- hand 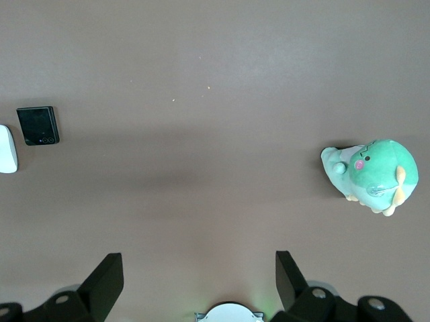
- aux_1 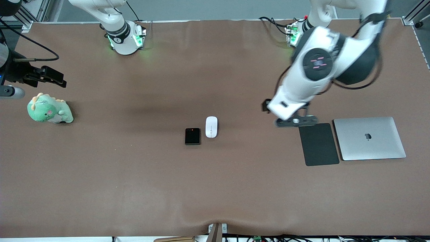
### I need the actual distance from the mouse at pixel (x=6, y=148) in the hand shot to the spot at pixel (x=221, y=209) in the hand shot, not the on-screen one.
511 millimetres.

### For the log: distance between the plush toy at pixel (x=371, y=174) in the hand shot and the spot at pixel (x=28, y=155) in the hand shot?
729 millimetres.

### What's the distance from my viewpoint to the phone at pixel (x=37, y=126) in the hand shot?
570 millimetres.

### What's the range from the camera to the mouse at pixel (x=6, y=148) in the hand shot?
582 millimetres.

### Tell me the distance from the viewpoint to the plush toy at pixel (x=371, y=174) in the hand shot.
438 millimetres.

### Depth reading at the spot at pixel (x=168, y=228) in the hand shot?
651 millimetres.

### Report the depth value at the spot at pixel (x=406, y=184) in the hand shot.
421 millimetres.

